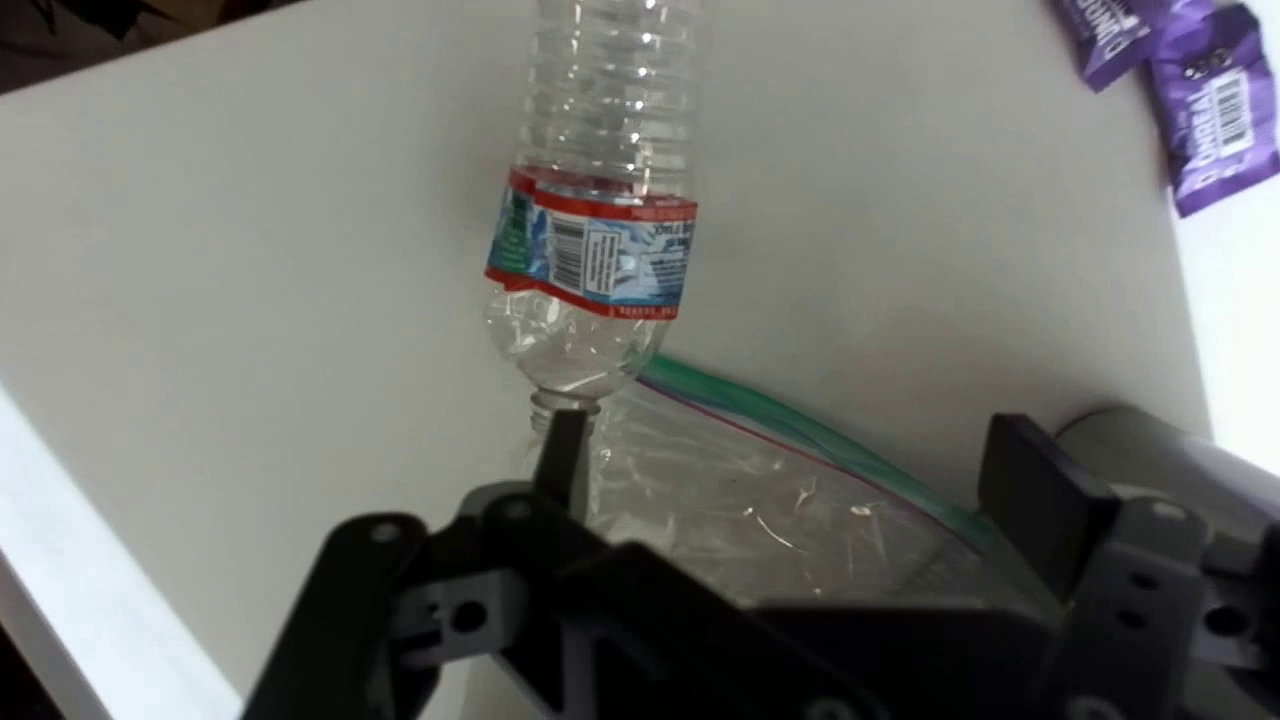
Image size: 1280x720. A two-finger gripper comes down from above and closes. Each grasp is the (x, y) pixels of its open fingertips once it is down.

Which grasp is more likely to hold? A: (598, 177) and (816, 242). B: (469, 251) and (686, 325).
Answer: B

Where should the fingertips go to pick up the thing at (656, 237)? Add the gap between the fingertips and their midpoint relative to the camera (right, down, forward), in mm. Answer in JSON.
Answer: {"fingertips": [[470, 244], [694, 298]], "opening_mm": 89, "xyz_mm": [-23, -35, 285]}

